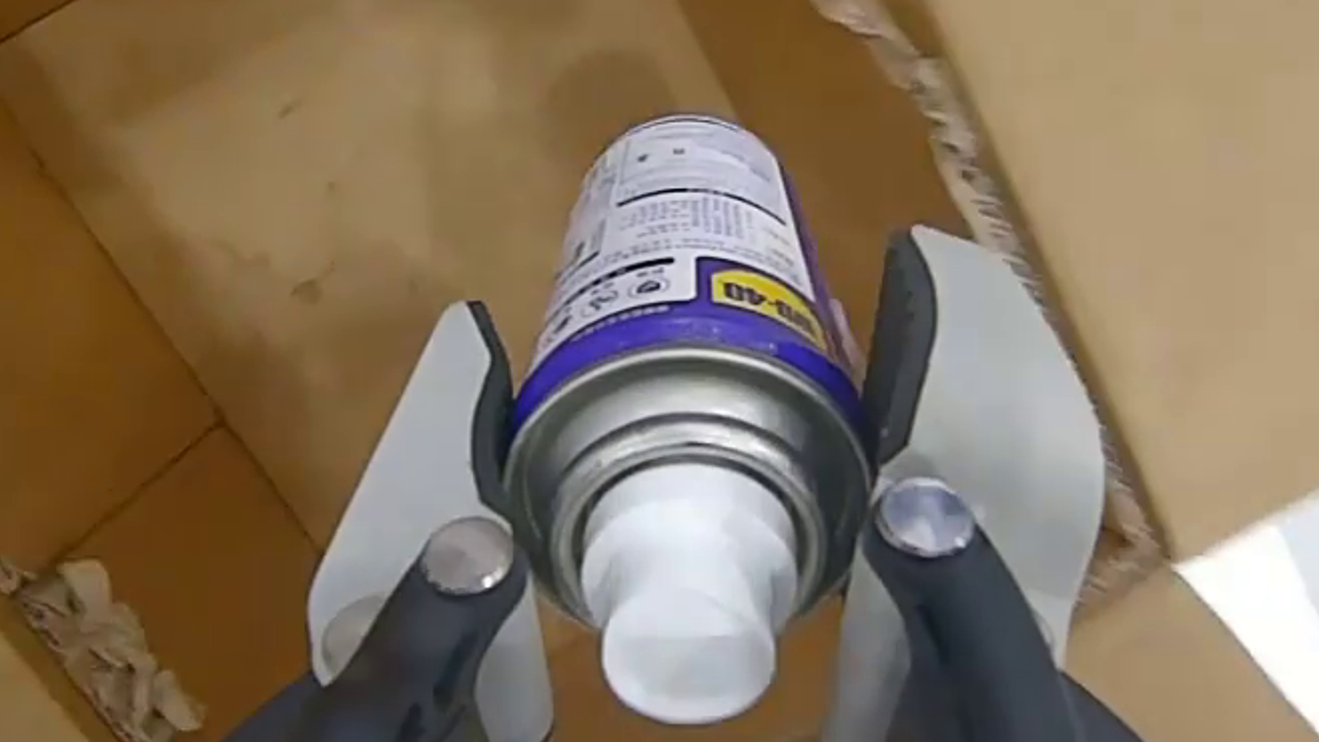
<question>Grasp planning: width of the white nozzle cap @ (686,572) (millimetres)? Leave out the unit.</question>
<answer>20</answer>
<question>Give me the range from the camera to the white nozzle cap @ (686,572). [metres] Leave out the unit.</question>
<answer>0.086</answer>
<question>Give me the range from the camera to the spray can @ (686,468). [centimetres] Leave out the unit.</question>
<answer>9.4</answer>
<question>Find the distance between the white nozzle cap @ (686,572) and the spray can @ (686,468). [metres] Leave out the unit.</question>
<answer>0.011</answer>
